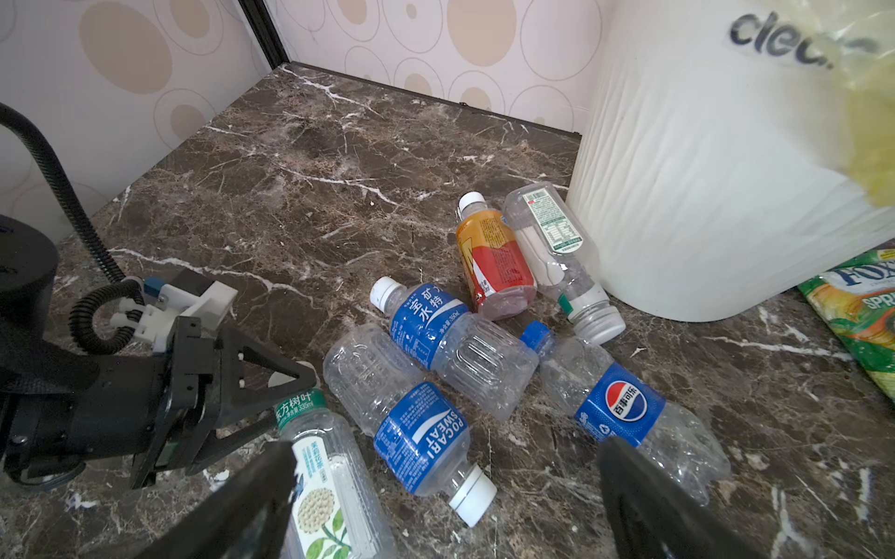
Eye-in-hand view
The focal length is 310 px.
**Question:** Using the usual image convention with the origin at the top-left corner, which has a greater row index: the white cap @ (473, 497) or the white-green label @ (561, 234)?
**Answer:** the white cap

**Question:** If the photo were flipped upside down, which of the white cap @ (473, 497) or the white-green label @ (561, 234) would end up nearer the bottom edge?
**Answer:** the white-green label

